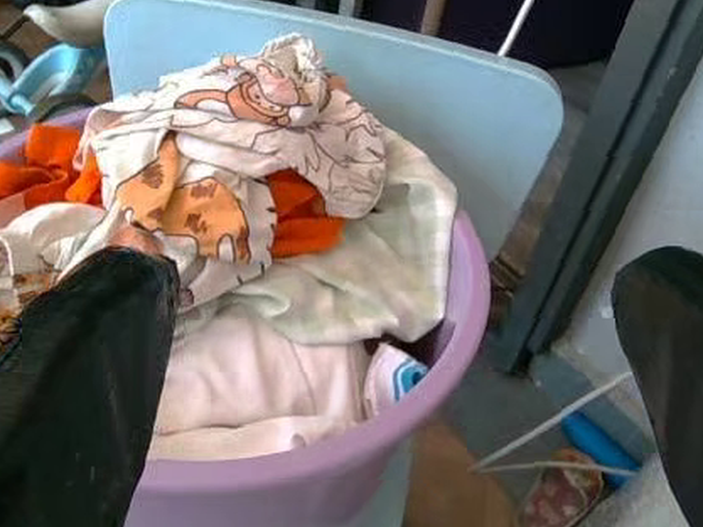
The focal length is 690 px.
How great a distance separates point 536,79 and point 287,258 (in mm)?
246

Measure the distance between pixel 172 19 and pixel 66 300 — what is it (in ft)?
1.716

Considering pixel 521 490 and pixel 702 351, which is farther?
pixel 521 490

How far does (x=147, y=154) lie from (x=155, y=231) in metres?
0.052

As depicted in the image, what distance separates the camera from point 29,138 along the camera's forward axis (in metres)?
0.450

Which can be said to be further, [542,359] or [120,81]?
[542,359]

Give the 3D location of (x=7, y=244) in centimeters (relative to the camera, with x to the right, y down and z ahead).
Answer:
(-17.9, -1.0, 35.4)

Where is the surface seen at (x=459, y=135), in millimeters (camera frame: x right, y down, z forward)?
(87, -104, 550)

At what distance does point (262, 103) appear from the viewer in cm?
40.7

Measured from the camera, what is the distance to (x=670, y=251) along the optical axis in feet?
0.318

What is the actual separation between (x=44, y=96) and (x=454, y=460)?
1095 millimetres

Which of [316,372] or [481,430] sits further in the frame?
[481,430]

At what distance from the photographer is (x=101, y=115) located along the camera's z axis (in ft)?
1.395

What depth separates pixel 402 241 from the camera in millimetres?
468

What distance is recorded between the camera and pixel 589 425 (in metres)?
1.027

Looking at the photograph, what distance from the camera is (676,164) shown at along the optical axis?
873 mm

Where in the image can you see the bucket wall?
(262,522)

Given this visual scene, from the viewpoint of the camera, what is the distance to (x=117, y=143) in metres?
0.389
